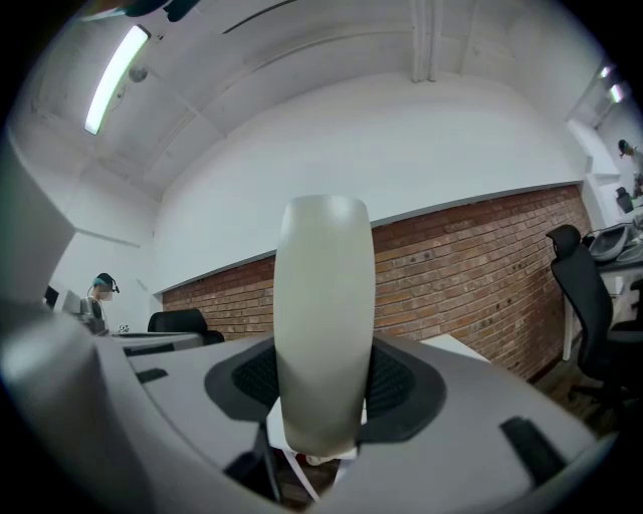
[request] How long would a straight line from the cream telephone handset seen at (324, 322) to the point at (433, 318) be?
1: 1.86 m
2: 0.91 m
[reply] 2
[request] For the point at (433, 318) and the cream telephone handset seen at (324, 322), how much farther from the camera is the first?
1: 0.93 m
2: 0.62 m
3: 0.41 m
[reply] 2
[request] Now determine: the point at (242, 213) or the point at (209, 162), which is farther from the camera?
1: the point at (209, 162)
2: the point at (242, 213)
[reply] 1
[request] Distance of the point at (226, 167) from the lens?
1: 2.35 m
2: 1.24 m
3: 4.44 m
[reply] 2
